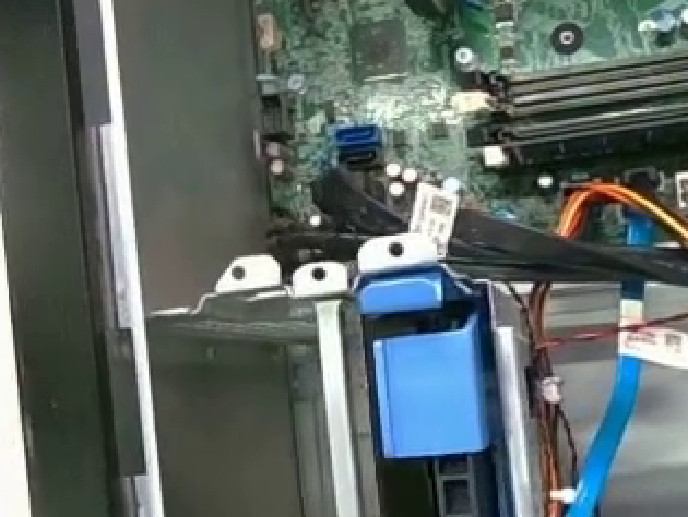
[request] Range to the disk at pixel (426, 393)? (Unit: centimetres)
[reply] ~18 cm
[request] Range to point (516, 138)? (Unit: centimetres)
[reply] ~32 cm
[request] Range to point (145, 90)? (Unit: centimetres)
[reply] ~25 cm
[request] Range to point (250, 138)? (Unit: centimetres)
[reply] ~33 cm
